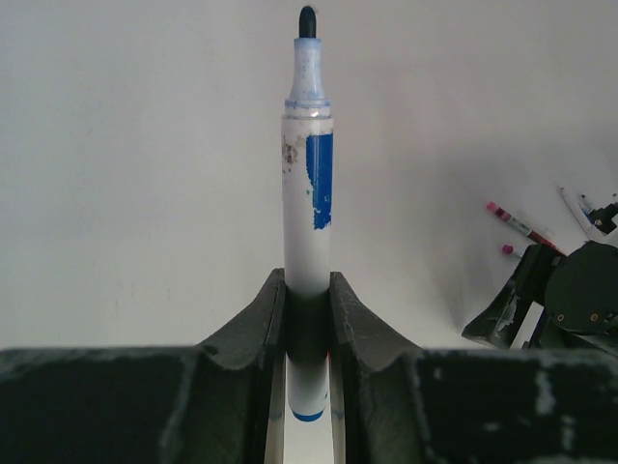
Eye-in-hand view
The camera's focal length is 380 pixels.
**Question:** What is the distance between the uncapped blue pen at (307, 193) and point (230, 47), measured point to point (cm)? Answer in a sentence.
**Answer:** I'd say 42.2cm.

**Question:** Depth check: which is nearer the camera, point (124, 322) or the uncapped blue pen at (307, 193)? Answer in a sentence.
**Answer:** The nearer one is the uncapped blue pen at (307, 193).

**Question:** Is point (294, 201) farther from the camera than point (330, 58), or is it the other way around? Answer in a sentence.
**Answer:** I think point (330, 58).

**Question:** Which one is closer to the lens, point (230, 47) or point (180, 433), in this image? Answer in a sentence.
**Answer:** The nearer one is point (180, 433).

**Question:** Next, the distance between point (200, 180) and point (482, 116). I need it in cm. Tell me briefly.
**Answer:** Straight line: 36.7cm.

